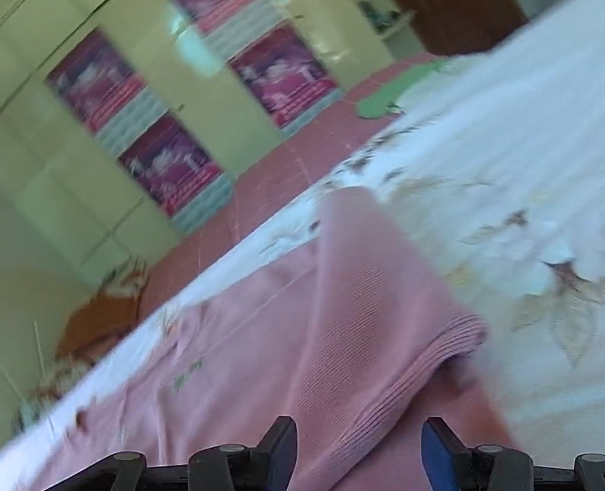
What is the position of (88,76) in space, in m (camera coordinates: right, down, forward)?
(-1.085, -0.875, 2.108)

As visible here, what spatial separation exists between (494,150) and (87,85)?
7.640 ft

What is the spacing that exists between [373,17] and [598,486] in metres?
2.848

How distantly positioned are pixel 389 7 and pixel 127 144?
1712 millimetres

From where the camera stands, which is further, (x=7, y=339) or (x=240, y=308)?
(x=7, y=339)

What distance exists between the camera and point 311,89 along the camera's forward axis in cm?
235.0

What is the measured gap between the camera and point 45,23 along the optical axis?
1947mm

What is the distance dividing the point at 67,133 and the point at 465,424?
2.484m

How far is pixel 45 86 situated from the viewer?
2.069 metres

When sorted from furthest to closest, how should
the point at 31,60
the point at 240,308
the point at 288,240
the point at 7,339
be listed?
the point at 31,60 > the point at 7,339 > the point at 288,240 > the point at 240,308

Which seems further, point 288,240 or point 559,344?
point 288,240

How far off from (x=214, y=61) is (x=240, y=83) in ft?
0.586

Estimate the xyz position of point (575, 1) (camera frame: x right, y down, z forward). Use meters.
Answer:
(0.286, -0.286, 0.411)

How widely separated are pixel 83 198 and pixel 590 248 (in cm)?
250.6

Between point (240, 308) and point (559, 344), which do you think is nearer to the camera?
point (559, 344)

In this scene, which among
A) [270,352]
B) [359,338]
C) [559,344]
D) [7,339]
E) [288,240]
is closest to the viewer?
[559,344]

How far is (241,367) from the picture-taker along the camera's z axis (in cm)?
28.9

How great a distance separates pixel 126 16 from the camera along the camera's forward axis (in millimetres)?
2043

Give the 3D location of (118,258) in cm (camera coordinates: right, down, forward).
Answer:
(-100.4, 4.4, 245.2)

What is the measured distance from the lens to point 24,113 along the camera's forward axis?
2.082 m

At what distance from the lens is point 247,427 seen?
242 millimetres

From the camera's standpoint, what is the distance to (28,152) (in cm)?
215.5

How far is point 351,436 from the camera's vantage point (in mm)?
165
